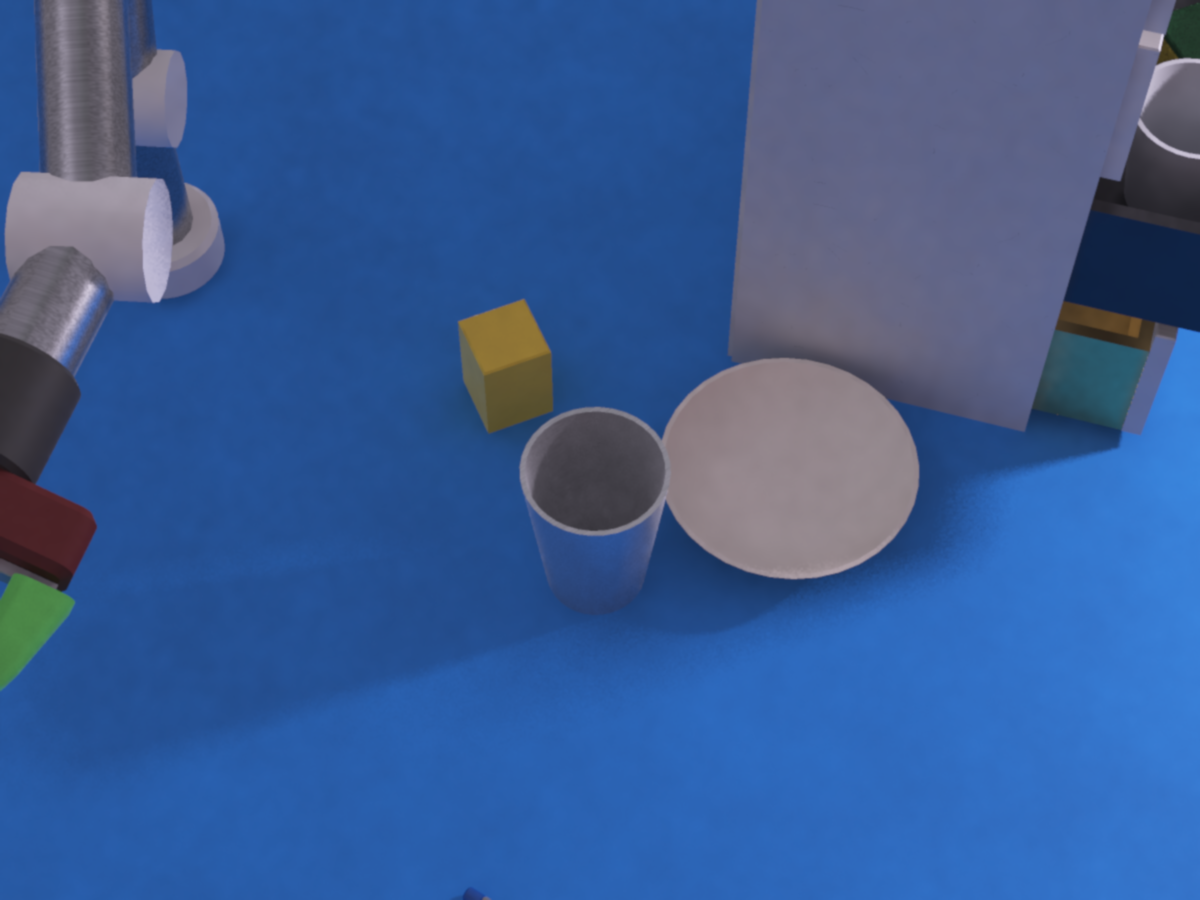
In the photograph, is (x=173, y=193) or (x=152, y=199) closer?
(x=152, y=199)

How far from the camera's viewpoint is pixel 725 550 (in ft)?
4.315

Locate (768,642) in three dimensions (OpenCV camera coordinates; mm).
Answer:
(99, 113, 1304)

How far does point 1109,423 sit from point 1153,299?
5.09 inches

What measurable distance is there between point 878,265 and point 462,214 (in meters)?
0.317

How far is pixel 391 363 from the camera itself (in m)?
1.410

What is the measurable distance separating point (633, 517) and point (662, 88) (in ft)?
1.192

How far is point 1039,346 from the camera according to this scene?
4.287ft

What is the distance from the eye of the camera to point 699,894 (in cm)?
122.1

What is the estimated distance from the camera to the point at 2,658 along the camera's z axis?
0.947m

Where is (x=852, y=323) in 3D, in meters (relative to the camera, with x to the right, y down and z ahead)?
(0.152, -0.076, 1.341)

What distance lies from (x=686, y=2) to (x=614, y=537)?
515mm

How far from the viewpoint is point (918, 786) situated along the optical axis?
125.5 centimetres

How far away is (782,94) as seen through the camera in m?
1.191

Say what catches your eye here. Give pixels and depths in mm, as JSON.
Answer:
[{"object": "cup", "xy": [595, 493], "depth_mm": 1312}]

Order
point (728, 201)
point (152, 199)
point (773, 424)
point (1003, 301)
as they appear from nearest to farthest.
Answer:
1. point (152, 199)
2. point (1003, 301)
3. point (773, 424)
4. point (728, 201)

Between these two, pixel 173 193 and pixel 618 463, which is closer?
pixel 618 463

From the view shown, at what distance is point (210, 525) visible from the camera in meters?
1.347
